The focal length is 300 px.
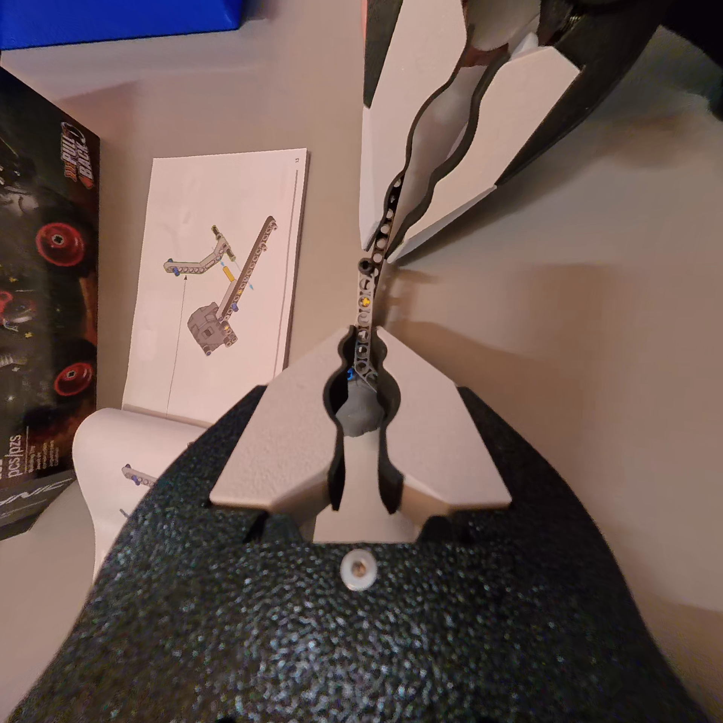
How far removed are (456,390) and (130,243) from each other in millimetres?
274

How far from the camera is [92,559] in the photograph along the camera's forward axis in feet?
0.764

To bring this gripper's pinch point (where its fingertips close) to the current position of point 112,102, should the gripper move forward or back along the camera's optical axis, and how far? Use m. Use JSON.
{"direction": "forward", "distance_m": 0.094}

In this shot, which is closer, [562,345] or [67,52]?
[562,345]

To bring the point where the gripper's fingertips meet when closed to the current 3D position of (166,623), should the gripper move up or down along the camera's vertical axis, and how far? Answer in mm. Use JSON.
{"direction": "down", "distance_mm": 52}

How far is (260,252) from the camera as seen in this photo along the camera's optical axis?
212 millimetres

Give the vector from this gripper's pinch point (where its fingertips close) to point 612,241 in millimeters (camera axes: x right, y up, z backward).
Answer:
(139, 52, -16)

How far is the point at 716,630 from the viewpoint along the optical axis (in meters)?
0.152

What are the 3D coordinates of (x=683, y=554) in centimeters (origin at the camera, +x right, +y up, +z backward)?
(16.6, -9.9, -15.6)

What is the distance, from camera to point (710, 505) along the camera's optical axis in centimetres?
15.4

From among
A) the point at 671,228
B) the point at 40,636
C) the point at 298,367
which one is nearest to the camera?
the point at 298,367

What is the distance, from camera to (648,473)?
16.1 cm

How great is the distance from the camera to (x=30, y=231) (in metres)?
0.201

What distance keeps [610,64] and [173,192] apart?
0.260m

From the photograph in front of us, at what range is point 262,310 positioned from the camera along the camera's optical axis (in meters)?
0.210

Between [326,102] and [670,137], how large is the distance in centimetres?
20.4

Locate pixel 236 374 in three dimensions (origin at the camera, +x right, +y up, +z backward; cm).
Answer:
(-8.7, -0.9, -21.1)

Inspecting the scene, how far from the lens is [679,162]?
163 mm

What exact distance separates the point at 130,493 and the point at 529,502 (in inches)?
9.13

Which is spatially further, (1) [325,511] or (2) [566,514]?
(1) [325,511]

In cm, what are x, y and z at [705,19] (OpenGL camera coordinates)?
(16.4, 16.3, -14.5)

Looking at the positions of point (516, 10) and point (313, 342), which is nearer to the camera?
point (516, 10)

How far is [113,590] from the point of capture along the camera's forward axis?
0.166 ft

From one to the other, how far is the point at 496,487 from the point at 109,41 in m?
0.417

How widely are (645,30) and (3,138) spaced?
32.8 centimetres

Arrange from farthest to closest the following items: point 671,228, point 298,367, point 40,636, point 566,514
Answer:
point 40,636
point 671,228
point 298,367
point 566,514

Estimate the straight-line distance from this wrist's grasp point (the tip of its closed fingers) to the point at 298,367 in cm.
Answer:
5.5
